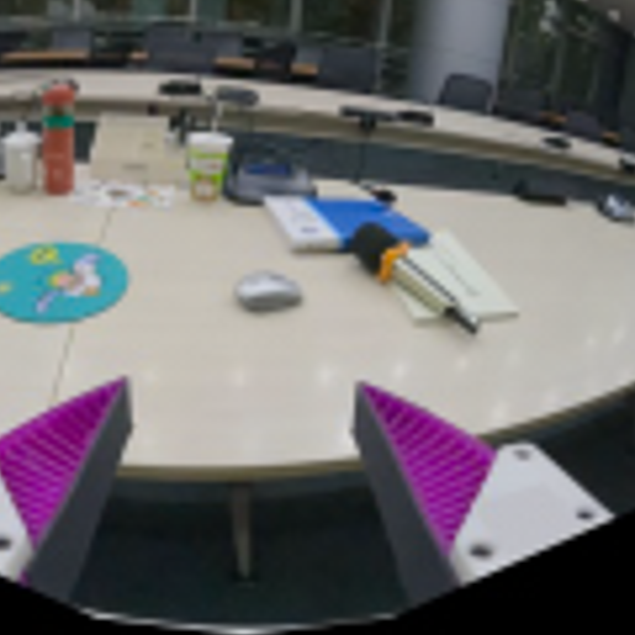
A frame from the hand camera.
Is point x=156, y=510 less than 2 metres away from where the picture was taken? yes
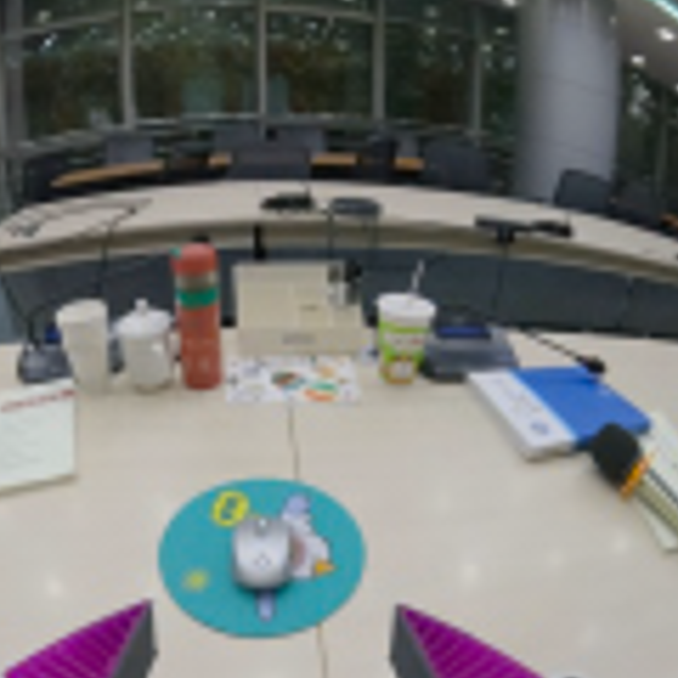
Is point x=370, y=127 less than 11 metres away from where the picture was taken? yes
